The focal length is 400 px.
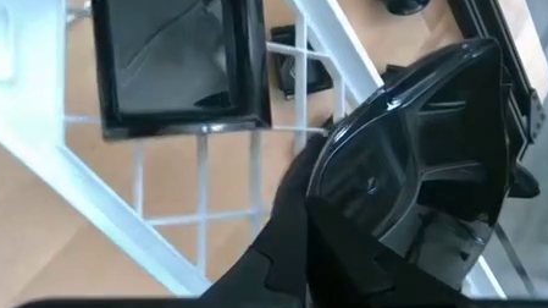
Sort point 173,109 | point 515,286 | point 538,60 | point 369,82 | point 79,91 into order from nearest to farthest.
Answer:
point 173,109
point 369,82
point 79,91
point 538,60
point 515,286

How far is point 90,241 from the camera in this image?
261 mm

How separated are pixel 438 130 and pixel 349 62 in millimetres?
67

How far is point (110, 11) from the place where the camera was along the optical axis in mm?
123

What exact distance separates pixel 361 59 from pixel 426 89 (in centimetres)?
6.0

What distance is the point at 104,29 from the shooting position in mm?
122

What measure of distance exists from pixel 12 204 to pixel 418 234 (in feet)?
0.75

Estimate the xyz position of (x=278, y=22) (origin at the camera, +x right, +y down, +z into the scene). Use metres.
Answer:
(0.004, -0.116, 0.351)

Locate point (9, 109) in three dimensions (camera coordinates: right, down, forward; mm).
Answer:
(-78, -13, 113)

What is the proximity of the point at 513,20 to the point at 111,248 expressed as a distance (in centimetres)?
65.3

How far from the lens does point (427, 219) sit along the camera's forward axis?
0.484ft

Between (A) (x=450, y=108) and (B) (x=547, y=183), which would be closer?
(A) (x=450, y=108)

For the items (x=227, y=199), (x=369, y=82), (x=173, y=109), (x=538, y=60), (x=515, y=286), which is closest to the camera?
(x=173, y=109)

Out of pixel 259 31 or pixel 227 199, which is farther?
pixel 227 199

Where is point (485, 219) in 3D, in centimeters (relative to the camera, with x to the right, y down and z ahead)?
(7.9, 2.5, 15.1)

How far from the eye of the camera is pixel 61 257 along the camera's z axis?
250mm

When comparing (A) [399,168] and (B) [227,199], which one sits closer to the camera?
(A) [399,168]

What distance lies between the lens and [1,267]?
0.755ft

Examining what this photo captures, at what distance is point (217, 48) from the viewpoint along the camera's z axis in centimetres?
14.9

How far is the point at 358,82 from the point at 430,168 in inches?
2.73

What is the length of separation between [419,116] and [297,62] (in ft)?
0.22

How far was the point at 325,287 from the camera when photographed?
7.6 centimetres

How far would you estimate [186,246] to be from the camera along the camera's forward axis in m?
0.30
